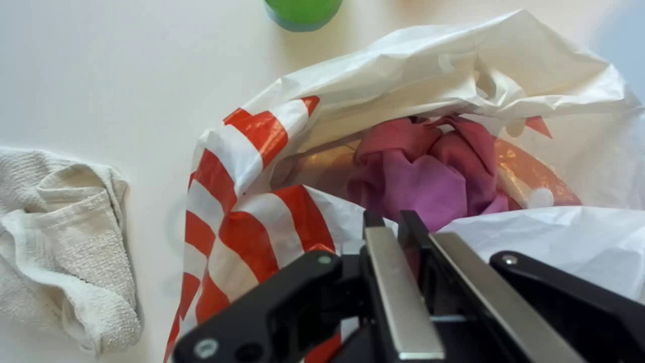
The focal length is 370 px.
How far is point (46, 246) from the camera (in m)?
0.365
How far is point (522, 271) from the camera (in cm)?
11.5
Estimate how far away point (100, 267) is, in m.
0.381
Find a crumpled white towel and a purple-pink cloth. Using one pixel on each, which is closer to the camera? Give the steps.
Crumpled white towel: pixel (65, 251), depth ≈ 36.8 cm
Purple-pink cloth: pixel (424, 182), depth ≈ 27.4 cm
Depths: 27.4 < 36.8
Closer: purple-pink cloth
